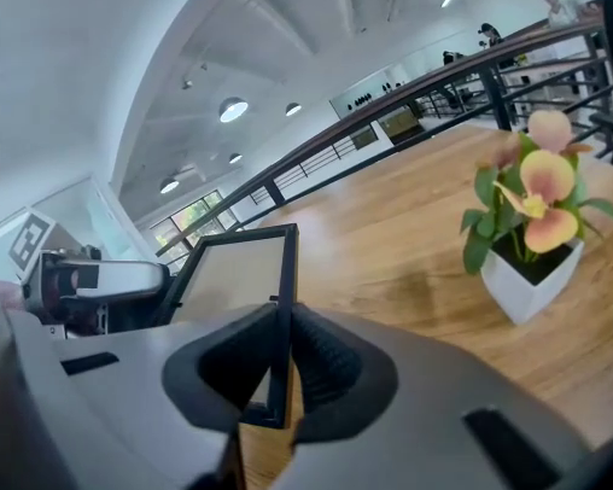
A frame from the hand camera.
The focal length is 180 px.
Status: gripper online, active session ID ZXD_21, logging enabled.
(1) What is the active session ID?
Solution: The active session ID is ZXD_21.
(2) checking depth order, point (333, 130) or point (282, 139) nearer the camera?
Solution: point (333, 130)
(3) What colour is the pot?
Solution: The pot is white.
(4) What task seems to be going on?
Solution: Handling a picture frame
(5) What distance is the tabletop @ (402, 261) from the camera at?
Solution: 25 cm
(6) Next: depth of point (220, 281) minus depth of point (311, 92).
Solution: -407 cm
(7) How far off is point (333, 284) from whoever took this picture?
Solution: 29 cm
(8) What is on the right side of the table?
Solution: It is a potted flower.
